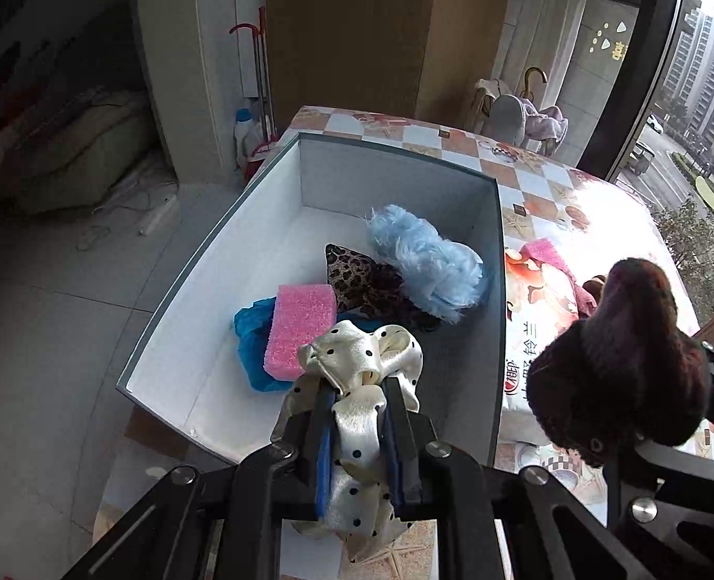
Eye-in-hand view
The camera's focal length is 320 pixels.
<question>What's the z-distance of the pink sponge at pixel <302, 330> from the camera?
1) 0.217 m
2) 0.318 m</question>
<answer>1</answer>
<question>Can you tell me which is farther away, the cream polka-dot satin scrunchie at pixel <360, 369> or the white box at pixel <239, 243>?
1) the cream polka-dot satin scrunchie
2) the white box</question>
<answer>2</answer>
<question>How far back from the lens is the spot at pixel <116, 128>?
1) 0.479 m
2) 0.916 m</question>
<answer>2</answer>
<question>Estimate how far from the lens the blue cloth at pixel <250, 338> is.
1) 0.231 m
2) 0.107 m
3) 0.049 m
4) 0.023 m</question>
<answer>1</answer>
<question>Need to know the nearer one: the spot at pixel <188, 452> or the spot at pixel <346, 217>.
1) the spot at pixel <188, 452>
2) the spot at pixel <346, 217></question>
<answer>1</answer>
